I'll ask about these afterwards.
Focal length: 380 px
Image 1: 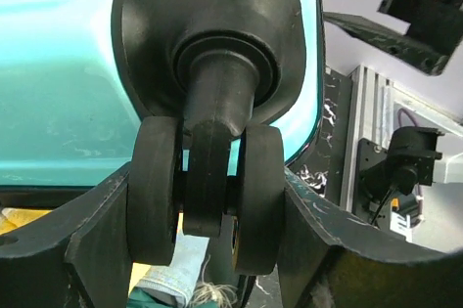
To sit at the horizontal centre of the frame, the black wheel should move right.
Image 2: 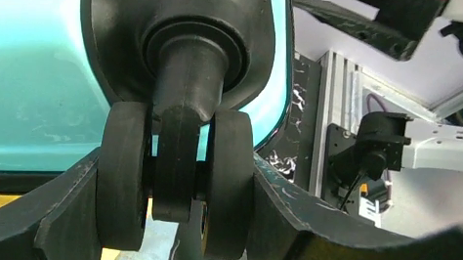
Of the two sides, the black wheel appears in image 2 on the left.
